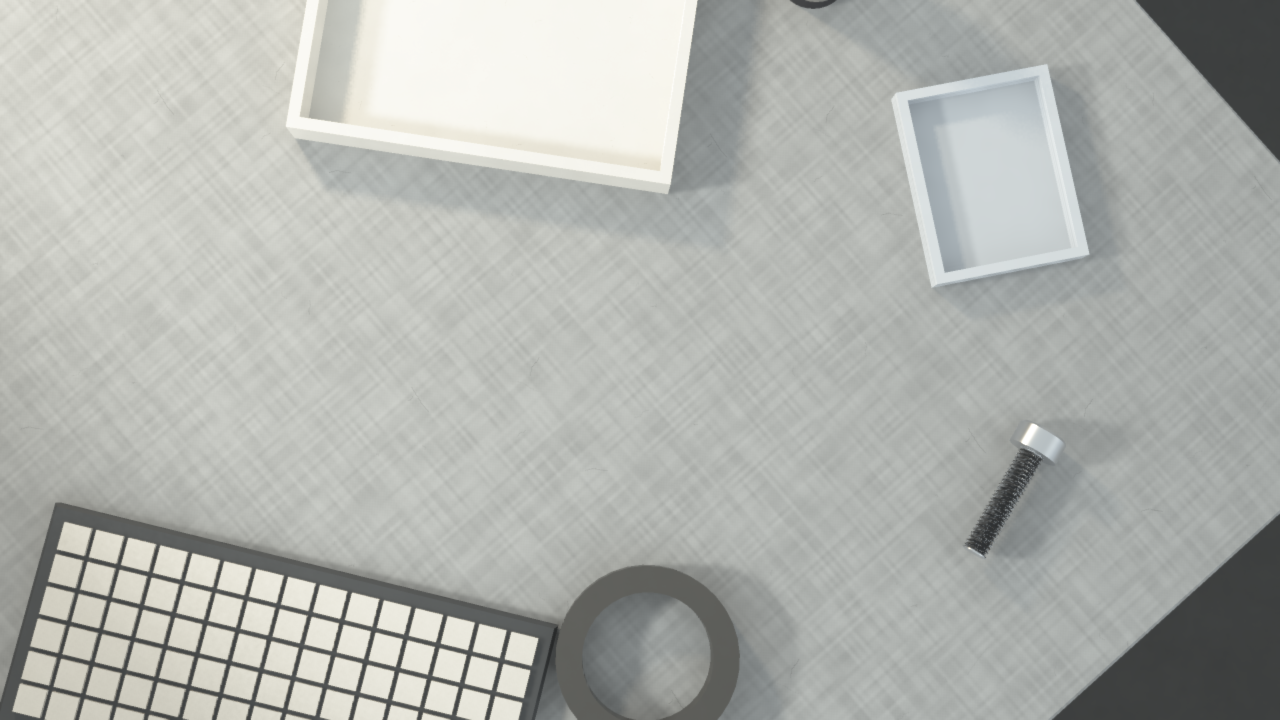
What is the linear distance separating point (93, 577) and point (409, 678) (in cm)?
19.1

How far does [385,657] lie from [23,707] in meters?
0.208

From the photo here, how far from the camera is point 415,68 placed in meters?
1.056

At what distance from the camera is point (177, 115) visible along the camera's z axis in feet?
3.452

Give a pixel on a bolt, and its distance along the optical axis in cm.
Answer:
(1014, 482), 102.9 cm

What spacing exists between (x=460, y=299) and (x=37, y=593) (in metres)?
0.297

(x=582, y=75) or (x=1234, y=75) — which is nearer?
(x=582, y=75)

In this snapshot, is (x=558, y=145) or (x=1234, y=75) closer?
(x=558, y=145)

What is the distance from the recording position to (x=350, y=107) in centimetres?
105.3

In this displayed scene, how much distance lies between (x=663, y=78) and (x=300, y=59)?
0.216 metres

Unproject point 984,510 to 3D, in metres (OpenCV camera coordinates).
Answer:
(0.203, 0.089, 1.032)

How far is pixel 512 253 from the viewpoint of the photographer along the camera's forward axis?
1.051m

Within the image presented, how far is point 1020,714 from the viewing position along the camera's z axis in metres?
1.037

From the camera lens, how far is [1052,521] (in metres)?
1.048

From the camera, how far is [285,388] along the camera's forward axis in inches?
40.95

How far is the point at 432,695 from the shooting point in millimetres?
1010

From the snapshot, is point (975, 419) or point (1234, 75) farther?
point (1234, 75)

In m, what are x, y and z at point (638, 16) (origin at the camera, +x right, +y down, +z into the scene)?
(-0.001, -0.209, 1.063)
